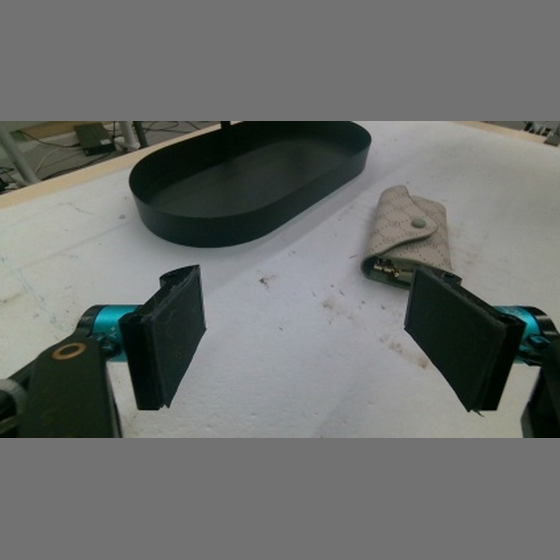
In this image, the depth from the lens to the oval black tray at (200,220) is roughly 8.7 in.
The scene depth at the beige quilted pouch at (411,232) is 8.5 in.
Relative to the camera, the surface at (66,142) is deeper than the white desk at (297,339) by 65.0 in.
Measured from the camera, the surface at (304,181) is 12.8 in away.
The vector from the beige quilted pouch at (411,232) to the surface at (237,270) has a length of 5.4 in.
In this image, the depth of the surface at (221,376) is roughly 6.5 in.
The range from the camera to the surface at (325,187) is 11.5 in.
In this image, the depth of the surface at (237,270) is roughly 8.8 in.
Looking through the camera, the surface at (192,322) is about 3.6 in away.
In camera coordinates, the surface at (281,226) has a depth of 10.5 in.
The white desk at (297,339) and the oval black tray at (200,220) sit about 4.6 in from each other.
